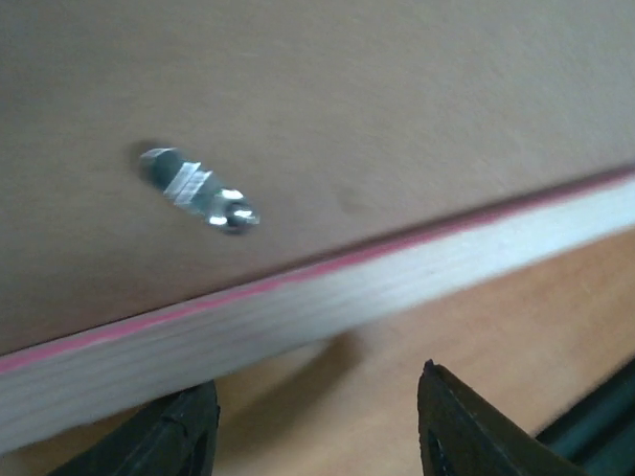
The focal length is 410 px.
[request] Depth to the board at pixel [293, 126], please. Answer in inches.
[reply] 3.8 in.
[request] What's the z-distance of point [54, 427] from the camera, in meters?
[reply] Approximately 0.078 m.
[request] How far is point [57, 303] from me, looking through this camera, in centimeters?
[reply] It's 8.2 cm away.
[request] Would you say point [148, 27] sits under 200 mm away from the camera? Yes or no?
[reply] yes
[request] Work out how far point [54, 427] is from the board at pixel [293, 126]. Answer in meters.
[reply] That's roughly 0.080 m.
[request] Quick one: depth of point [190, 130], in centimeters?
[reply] Somewhere near 8.8 cm.
